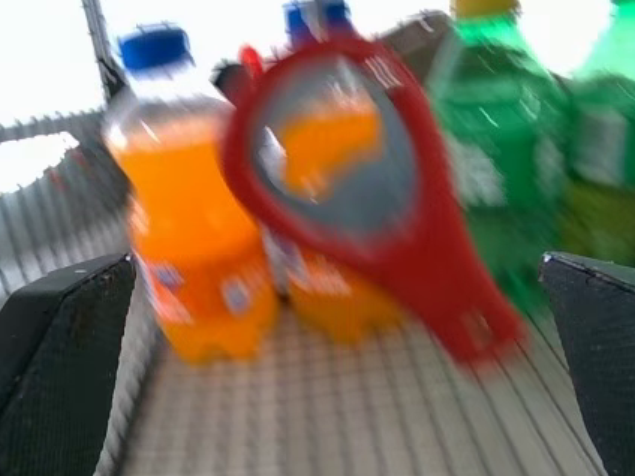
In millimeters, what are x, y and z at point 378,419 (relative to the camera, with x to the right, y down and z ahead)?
(26, 78, 257)

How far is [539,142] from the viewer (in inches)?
10.42

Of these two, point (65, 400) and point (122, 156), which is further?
point (122, 156)

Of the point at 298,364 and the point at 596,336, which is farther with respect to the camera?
the point at 298,364

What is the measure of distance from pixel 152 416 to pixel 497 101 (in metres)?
0.209

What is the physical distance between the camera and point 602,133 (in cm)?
27.1

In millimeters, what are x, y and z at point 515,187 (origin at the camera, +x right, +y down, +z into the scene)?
(88, -23, 270)

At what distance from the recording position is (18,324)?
7.0 centimetres

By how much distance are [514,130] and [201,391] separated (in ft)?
0.609

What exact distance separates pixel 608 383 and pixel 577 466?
0.162 m

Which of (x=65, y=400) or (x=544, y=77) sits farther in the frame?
(x=544, y=77)

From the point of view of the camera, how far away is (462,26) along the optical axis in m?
0.263

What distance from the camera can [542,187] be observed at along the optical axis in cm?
27.0

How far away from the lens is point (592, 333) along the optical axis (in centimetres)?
9.0

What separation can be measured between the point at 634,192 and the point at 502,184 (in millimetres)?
65

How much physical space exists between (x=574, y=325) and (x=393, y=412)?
0.574 ft

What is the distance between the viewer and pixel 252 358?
298 millimetres

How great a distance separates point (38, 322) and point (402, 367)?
23.3 cm

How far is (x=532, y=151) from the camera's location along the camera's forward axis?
26.5 centimetres

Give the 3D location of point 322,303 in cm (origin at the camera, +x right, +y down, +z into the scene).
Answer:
(0.2, 3.2, 30.2)

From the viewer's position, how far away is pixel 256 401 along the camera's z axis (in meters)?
0.271
